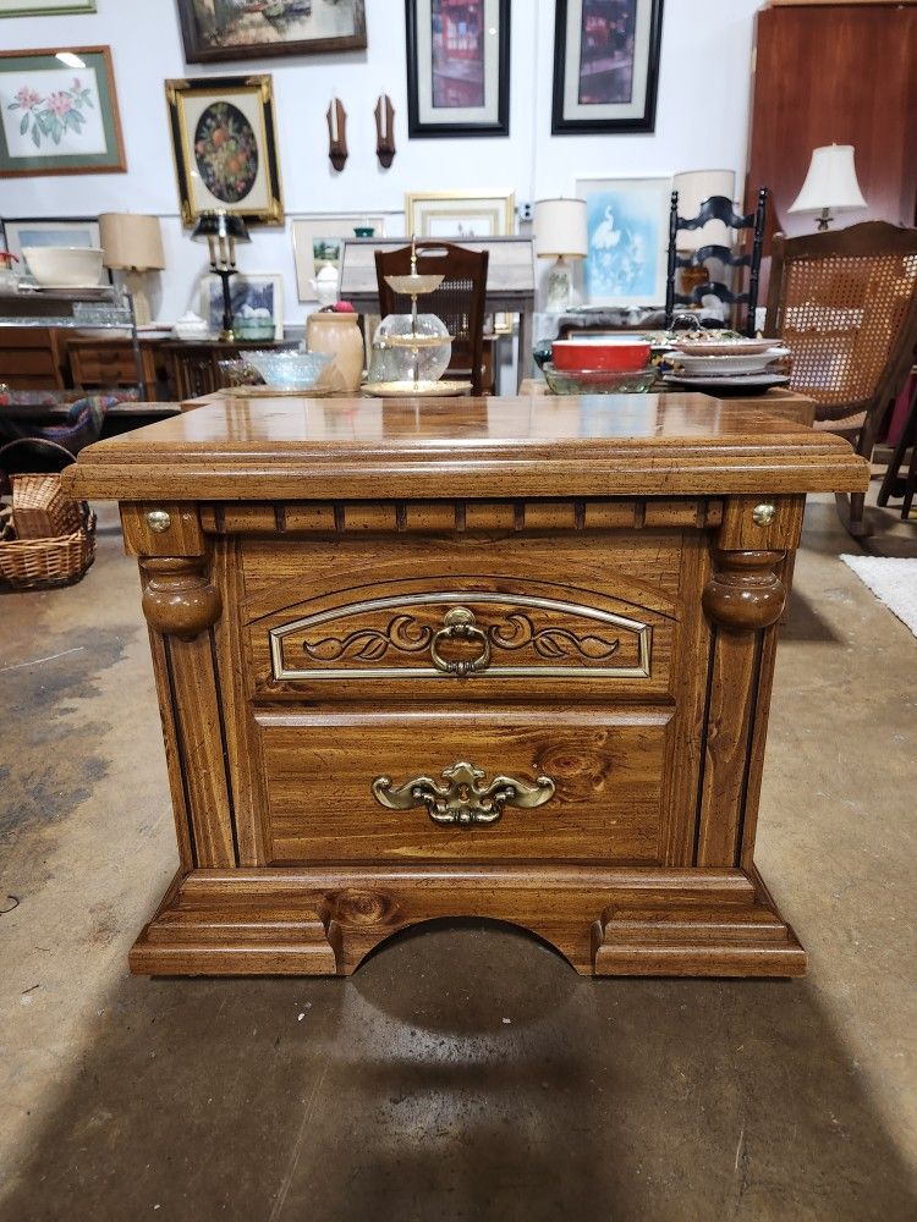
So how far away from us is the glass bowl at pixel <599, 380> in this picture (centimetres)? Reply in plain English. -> Maybe 208 centimeters.
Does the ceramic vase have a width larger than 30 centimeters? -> No.
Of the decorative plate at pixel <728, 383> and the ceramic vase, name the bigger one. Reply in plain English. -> That would be the decorative plate.
